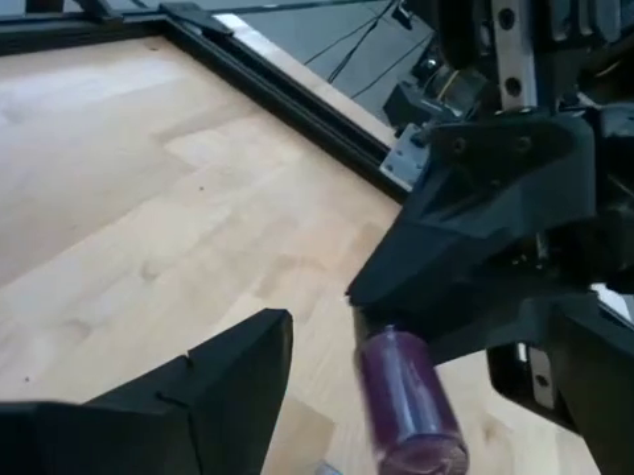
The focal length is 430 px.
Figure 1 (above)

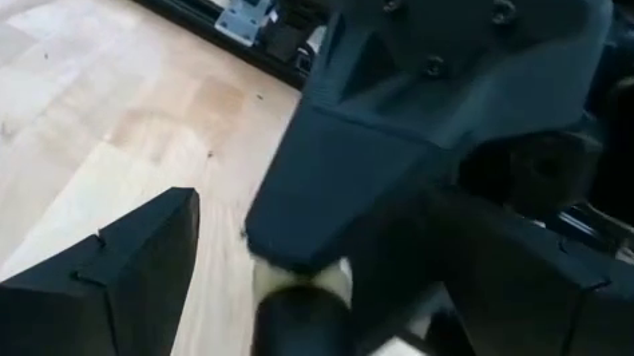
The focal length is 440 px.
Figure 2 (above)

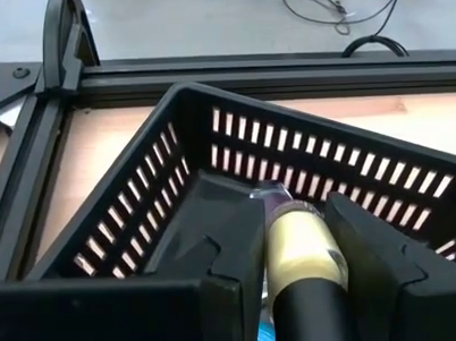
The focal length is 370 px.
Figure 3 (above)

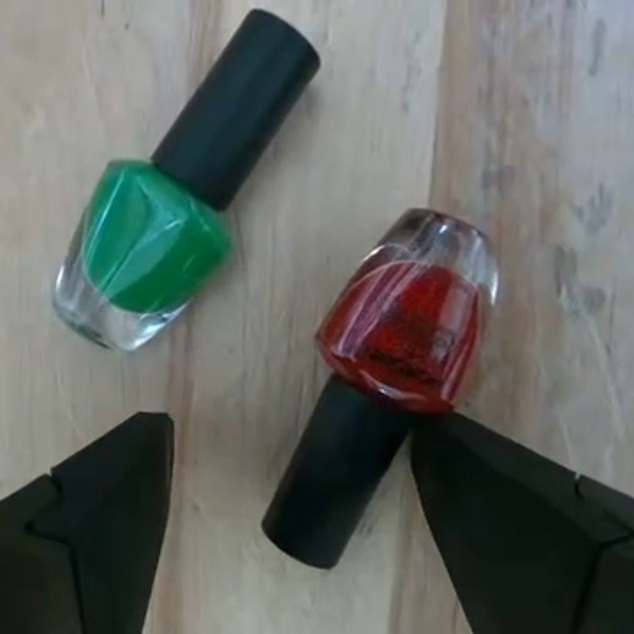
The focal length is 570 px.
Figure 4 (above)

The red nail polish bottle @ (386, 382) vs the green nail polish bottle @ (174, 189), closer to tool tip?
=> the red nail polish bottle
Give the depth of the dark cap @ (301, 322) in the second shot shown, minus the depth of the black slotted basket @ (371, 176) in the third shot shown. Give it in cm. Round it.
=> -10 centimeters
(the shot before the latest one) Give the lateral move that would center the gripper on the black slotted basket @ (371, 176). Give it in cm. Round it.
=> right: 4 centimeters
